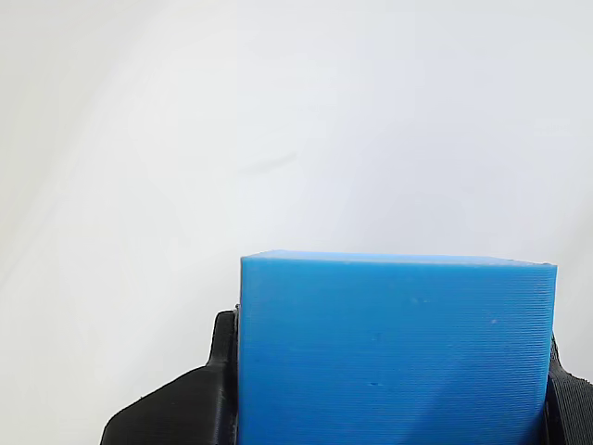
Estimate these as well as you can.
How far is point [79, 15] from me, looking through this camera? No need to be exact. 21 cm.
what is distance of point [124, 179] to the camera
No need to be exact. 20 cm.
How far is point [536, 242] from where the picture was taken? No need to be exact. 21 cm.
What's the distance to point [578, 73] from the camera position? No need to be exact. 21 cm.
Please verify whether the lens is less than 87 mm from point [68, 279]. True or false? False.
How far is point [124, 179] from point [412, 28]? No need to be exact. 11 cm.
